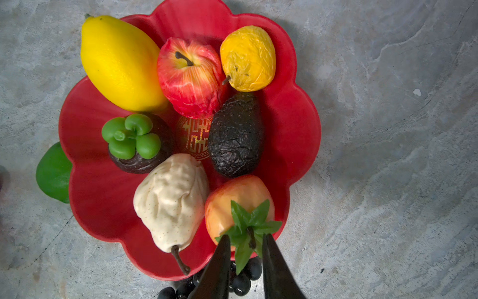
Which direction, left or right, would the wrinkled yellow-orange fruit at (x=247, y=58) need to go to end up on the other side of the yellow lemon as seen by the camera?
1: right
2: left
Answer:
2
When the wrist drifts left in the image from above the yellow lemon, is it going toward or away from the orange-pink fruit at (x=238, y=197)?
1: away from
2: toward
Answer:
1
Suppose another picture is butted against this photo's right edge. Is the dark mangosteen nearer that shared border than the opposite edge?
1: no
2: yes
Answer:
1
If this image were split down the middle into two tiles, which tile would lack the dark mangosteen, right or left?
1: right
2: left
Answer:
1
